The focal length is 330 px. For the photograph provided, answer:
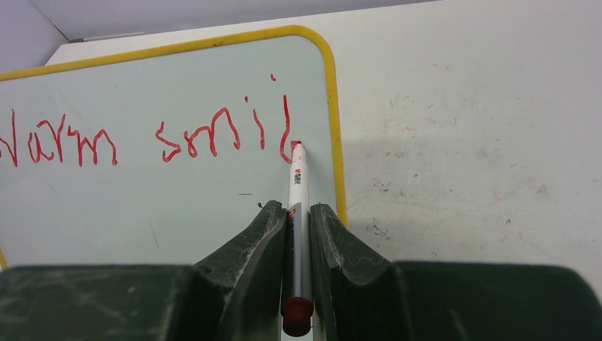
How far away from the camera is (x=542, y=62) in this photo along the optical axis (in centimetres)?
43.9

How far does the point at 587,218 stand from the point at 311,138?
1.011ft

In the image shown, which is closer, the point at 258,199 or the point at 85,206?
the point at 258,199

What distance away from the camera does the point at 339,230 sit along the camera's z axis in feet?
0.332

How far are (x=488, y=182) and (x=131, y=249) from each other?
1.197 ft

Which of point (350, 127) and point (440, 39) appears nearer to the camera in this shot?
point (350, 127)

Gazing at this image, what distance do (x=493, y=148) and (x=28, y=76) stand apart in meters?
0.465

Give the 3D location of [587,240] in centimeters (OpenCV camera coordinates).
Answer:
(27.5, 6.7, 30.8)

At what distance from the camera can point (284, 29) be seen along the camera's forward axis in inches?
7.64

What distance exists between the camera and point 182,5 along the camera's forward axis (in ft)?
2.227

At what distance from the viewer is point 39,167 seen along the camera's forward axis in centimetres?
28.0

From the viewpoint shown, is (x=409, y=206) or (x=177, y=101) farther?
(x=409, y=206)

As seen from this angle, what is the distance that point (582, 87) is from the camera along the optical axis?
0.403m

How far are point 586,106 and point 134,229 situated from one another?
512mm

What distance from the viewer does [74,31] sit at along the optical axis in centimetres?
78.2

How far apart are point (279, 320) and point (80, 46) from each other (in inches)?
35.18

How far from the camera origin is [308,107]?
0.201 metres

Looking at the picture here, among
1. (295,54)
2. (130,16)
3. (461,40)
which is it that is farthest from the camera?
(130,16)

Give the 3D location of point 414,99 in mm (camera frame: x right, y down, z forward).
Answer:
(157, -98, 451)

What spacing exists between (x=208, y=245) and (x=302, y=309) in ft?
0.575

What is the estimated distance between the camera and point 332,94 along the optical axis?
194 mm

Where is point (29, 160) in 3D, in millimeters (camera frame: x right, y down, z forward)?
(-233, -8, 281)

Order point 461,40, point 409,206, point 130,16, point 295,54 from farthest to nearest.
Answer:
point 130,16
point 461,40
point 409,206
point 295,54
